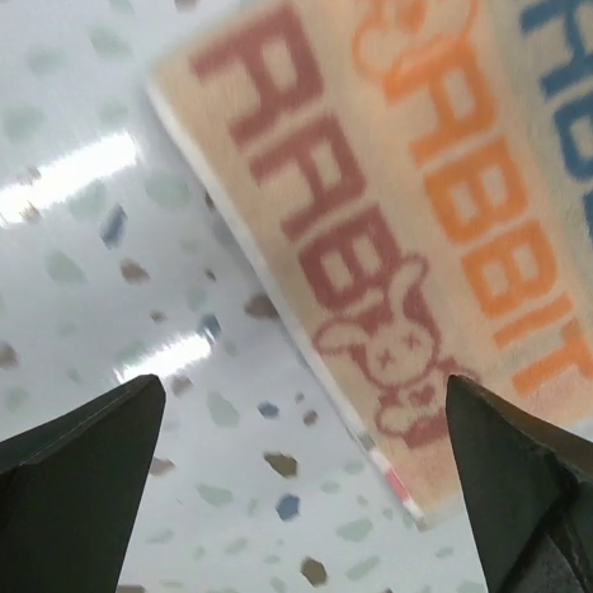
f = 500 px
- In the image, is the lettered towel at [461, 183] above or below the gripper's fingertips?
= above
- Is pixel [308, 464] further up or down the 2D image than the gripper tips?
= down
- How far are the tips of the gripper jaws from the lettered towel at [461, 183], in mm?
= 121
